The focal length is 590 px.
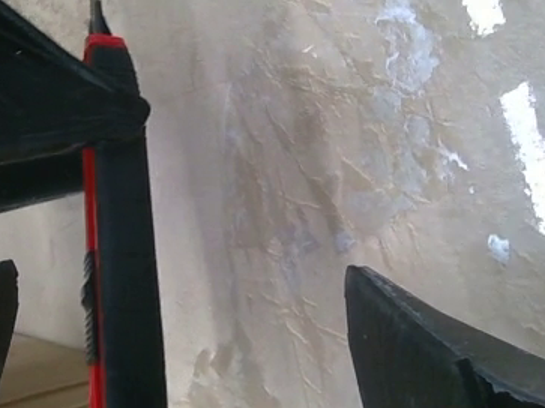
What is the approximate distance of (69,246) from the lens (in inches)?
12.68

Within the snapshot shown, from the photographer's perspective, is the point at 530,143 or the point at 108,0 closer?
the point at 530,143

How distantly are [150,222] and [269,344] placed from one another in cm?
9.6

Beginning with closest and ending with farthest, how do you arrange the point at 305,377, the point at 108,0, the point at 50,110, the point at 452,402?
the point at 452,402 < the point at 50,110 < the point at 305,377 < the point at 108,0

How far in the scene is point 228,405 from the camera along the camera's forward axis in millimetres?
252

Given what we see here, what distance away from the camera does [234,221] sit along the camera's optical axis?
0.249 metres

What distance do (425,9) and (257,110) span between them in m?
0.076

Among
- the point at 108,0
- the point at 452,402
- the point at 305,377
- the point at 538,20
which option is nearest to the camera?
the point at 452,402

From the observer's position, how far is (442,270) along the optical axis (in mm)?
197

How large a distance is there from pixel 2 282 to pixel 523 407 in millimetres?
109

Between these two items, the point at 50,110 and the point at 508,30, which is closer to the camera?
the point at 50,110

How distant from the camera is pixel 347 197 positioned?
217 mm

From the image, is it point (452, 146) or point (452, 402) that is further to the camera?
point (452, 146)

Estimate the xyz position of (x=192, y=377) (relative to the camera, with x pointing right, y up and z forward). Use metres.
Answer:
(-0.036, -0.078, 0.265)

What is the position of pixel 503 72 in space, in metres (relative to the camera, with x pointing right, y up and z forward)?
(0.070, 0.040, 0.185)

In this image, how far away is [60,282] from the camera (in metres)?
0.328

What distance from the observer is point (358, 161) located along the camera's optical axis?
0.214 m

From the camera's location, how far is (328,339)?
22.2 cm

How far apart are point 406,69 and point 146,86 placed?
0.442 ft

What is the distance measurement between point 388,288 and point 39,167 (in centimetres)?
12.2

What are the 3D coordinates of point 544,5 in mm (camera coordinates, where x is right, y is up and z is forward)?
(79, 59, 178)

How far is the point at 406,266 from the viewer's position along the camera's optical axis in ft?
0.670

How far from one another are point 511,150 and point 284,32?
0.099 metres
